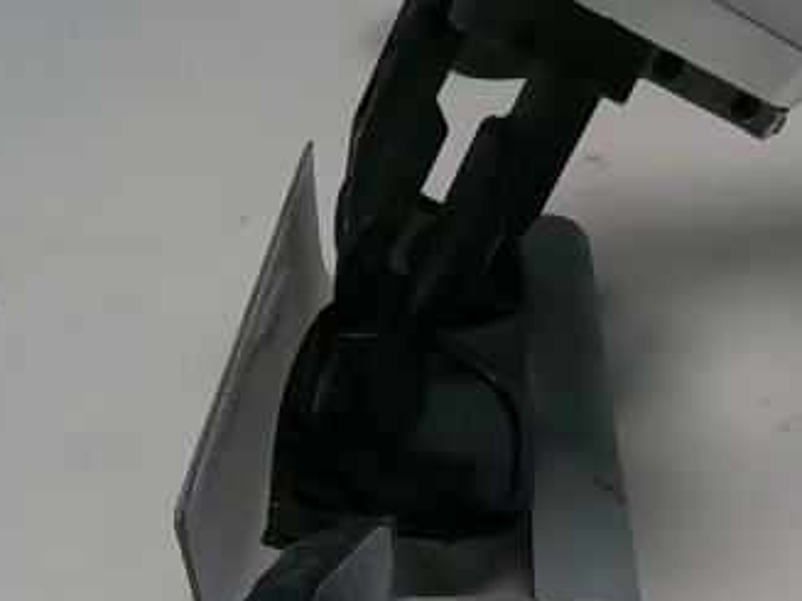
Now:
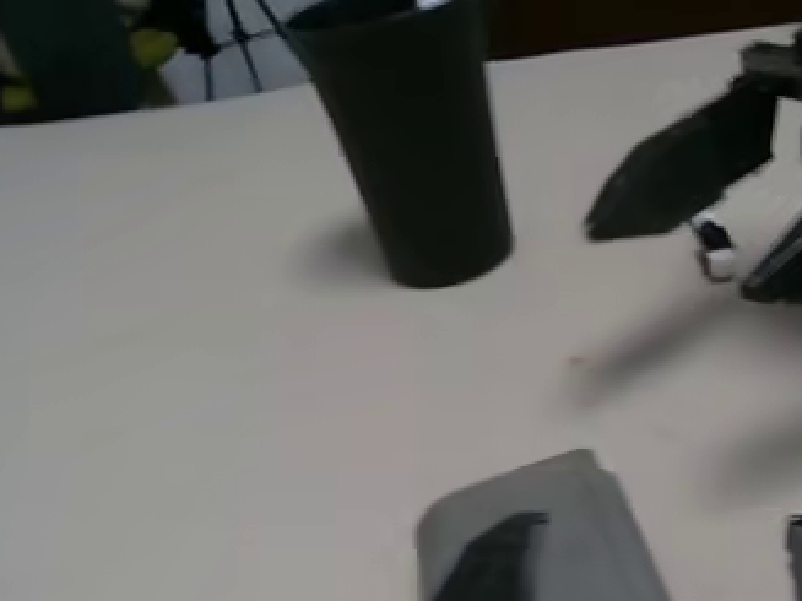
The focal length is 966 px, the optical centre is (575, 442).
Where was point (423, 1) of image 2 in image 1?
out of view
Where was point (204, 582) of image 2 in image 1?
[213, 266]
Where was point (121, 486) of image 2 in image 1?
[158, 183]
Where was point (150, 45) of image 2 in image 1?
out of view
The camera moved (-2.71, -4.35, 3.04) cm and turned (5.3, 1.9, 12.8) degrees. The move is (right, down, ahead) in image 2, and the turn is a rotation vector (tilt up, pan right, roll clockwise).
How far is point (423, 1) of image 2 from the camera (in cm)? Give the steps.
In image 1: out of view, so can't triangulate
Depth by eye ≈ 40.4 cm
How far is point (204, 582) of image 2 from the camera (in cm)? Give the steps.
In image 1: (213, 266)
Lens distortion: small
Corrected for the turn = (213, 266) rotated by (-5.3, -1.9, -12.8) degrees = (159, 443)
Disparity in y = 443 - 582 = -139 px
Pixels from centre = 443 - 442 = 1 px
Depth = (focal length * move down - pixels from centre * move ahead) / disparity = (966 * (-4.35) - 1 * 3.04) / (-139) = (-4202.1 - 3.04) / (-139) = -4205.14 / (-139) = 30.3 cm
